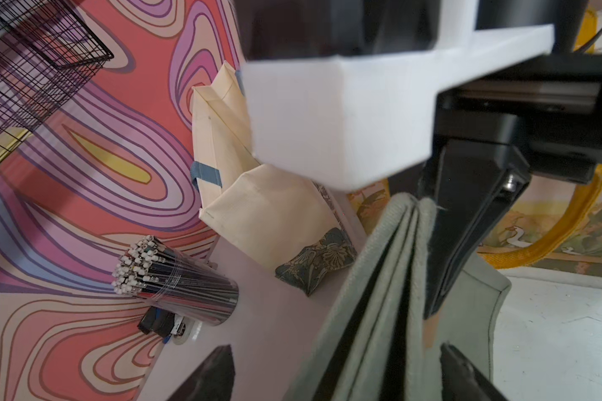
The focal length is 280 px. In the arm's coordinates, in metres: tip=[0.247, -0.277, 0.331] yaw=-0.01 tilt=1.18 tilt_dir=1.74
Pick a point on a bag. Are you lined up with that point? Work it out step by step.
Bag: at (276, 215)
Going straight down, the gripper lands at: (333, 362)
Gap right in the image ~ -0.131 m
Gap up in the image ~ 0.186 m
Image right, in the arm's axes = (cos(yaw), sin(yaw)) = (cos(-0.01), sin(-0.01)) = (1.000, -0.010)
Image up, in the arm's axes = (-sin(yaw), cos(yaw)) = (0.010, 1.000)
Move = gap right * image right + gap up * image up = -0.131 * (1.000, -0.010) + 0.186 * (0.010, 1.000) = (-0.129, 0.187) m
Target = tip + move = (0.247, -0.277) + (-0.129, 0.187) = (0.118, -0.090) m
Distance to move = sqrt((-0.129)**2 + 0.187**2) = 0.227 m
Lined up (within 0.02 m)? 0.227 >= 0.02, so no
